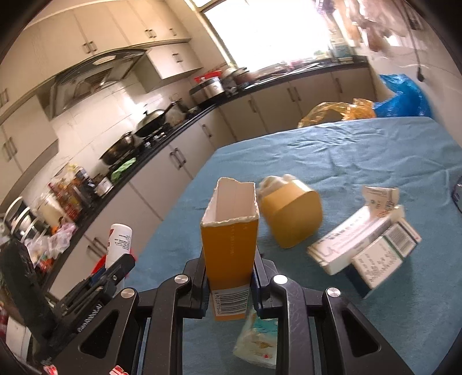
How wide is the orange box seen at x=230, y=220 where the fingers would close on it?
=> About 2.2 centimeters across.
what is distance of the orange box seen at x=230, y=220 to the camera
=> Around 6.5 centimeters.
